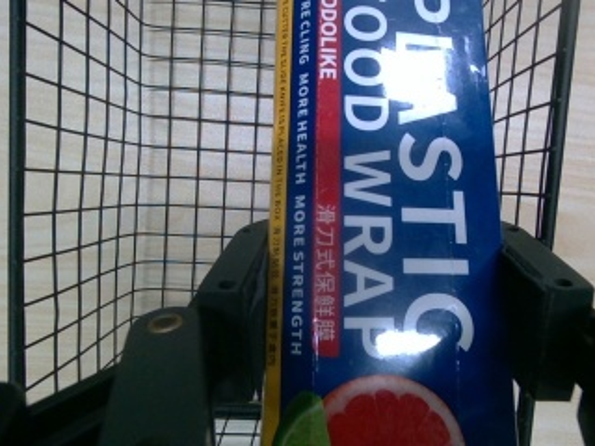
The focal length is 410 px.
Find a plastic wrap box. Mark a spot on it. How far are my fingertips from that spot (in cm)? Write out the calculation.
Where the fingertips would meet: pixel (373, 250), depth ≈ 11.4 cm
Plastic wrap box: pixel (391, 186), depth ≈ 8.1 cm
Forward = object depth - fingertip depth = 8.1 - 11.4 = -3.3 cm
Right of the fingertips ≈ 0.1 cm
Down from the fingertips ≈ -1.5 cm
Total distance = √(forward² + right² + down²) = √((-3.3)² + 0.1² + (-1.5)²) = 3.6 cm
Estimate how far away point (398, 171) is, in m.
0.082
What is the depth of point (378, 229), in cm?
7.8
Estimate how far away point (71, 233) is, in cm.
18.2
